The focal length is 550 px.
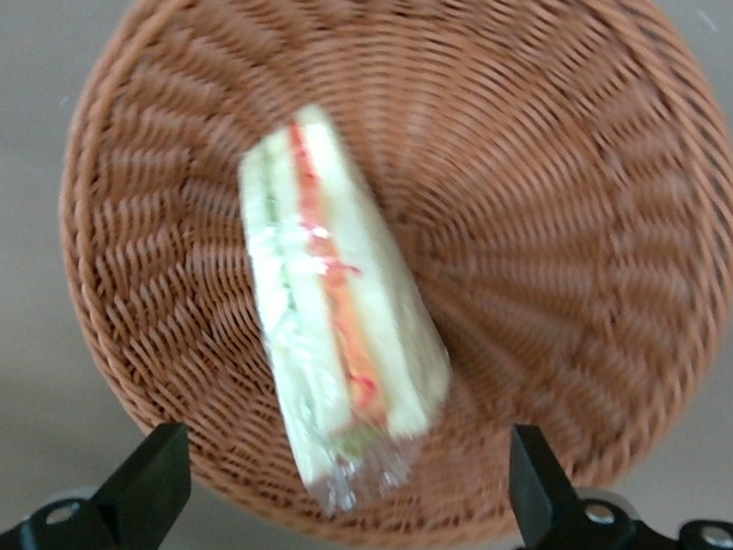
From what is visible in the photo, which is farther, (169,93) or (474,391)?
(474,391)

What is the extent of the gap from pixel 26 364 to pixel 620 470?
1.097 feet

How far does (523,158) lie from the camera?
252 millimetres

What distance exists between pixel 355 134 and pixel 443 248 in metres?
0.070

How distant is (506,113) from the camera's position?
0.249 metres

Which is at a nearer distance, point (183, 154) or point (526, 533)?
point (526, 533)

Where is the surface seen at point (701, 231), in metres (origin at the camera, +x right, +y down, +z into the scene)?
(0.135, -0.017, 0.212)

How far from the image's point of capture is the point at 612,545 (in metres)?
0.095

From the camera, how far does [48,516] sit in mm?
107

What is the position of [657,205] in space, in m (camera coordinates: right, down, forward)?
(0.127, -0.030, 0.231)

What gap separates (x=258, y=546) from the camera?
0.358 meters

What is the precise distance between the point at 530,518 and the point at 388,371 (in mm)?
69

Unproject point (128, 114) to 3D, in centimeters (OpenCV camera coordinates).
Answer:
(-10.3, -6.9, 23.9)

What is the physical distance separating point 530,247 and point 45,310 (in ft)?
0.903

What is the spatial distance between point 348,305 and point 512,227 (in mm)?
109

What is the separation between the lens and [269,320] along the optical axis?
0.203 m

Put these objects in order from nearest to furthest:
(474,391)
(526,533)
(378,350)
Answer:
(526,533), (378,350), (474,391)

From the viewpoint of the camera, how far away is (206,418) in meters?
0.289

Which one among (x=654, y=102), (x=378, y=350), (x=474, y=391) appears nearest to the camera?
(x=378, y=350)

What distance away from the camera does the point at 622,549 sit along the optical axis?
0.309 feet

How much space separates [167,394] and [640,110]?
25.5 cm

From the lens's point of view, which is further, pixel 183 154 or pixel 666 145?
pixel 183 154

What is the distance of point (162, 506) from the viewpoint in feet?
0.449
